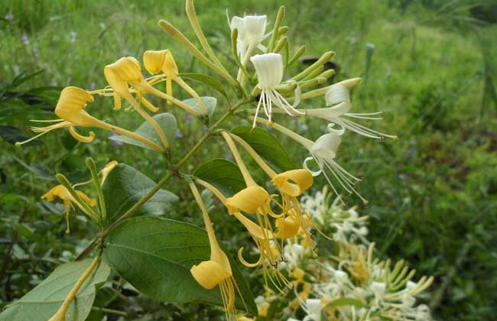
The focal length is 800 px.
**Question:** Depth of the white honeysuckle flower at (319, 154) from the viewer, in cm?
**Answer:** The depth is 26.9 centimeters.

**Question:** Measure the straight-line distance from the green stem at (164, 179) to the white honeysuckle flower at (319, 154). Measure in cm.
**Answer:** Best guess: 5.5 centimeters.

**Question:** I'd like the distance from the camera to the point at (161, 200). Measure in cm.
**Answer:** Approximately 29.6 centimeters.

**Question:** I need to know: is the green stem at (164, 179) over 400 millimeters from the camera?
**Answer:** No

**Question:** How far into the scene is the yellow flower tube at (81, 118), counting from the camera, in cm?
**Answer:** It's roughly 26.8 centimeters from the lens.

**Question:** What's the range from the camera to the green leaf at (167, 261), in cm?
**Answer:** Roughly 25.9 centimeters from the viewpoint.

